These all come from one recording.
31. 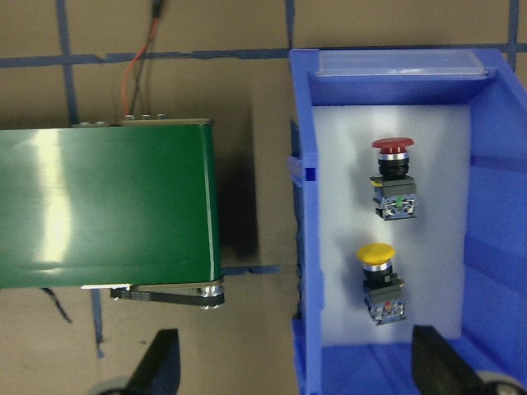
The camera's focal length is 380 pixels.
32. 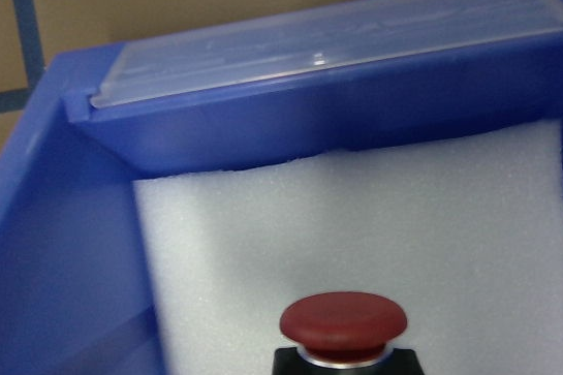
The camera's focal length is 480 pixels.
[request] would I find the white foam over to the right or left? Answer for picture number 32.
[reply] Right
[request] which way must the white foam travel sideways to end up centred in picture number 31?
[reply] Left
